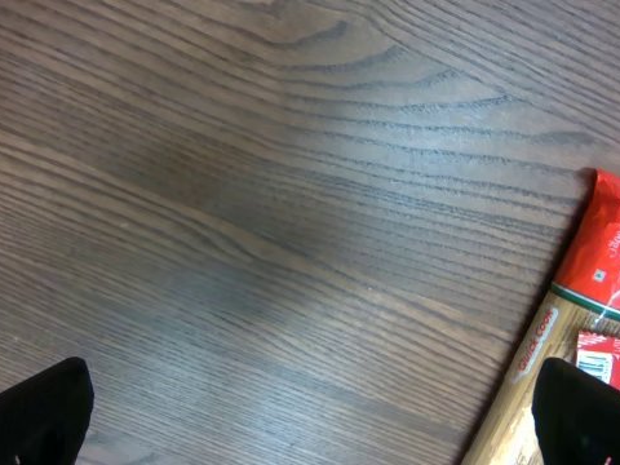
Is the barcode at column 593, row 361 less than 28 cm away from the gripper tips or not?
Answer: yes
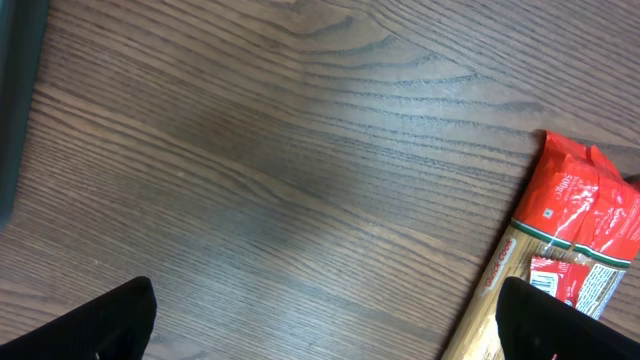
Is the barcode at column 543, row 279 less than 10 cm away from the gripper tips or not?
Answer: no
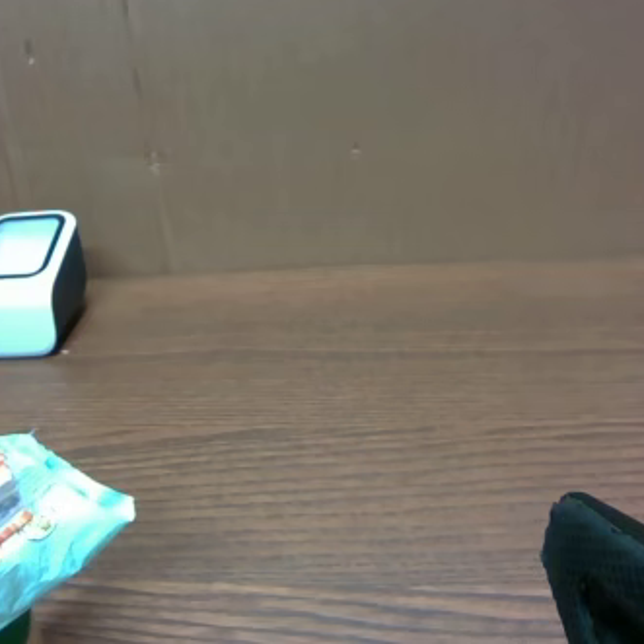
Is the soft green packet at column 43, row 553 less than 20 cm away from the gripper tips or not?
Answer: yes
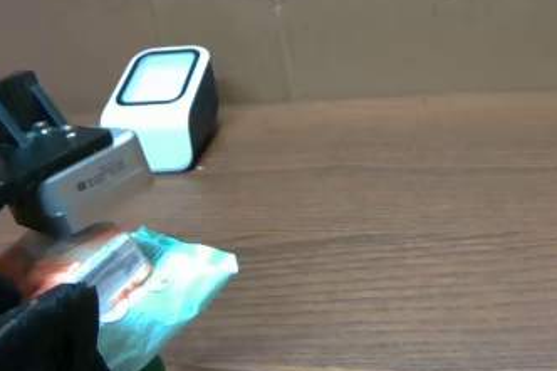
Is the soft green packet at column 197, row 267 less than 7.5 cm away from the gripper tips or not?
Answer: no
